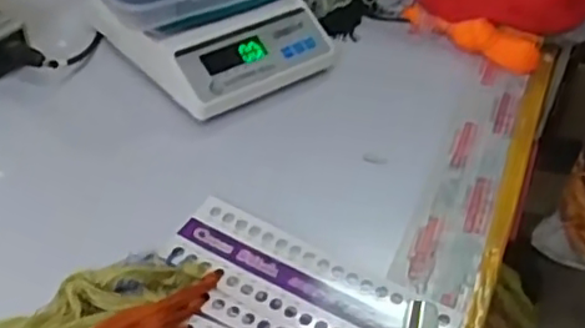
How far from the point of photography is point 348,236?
792 mm

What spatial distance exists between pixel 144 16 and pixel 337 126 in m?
0.241

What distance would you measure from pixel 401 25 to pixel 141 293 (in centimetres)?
52.0

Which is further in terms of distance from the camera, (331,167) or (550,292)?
(550,292)

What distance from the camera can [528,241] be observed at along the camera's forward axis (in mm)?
1413

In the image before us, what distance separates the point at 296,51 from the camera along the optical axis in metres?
0.782

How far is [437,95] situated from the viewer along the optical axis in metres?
0.836

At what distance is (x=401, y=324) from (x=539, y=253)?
93.1 cm

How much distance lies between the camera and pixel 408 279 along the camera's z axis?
600 millimetres

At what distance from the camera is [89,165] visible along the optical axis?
73.6cm

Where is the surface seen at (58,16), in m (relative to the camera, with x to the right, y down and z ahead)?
(-0.268, -0.168, 0.816)

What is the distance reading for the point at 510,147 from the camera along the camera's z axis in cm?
72.8

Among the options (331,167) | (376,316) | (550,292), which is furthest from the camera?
(550,292)

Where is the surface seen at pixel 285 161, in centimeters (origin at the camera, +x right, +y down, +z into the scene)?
(-0.8, -0.3, 78.0)

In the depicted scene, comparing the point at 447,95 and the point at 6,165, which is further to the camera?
the point at 447,95

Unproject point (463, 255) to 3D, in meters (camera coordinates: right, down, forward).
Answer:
(0.150, 0.080, 0.633)

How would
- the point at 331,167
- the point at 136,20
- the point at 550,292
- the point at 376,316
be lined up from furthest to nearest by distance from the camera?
the point at 550,292 → the point at 331,167 → the point at 136,20 → the point at 376,316

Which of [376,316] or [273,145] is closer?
[376,316]

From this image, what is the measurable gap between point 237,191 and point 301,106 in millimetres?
118

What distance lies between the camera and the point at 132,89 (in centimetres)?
78.2

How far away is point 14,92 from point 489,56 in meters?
0.541

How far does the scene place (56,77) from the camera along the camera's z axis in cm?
76.4

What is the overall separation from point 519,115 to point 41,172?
511 millimetres
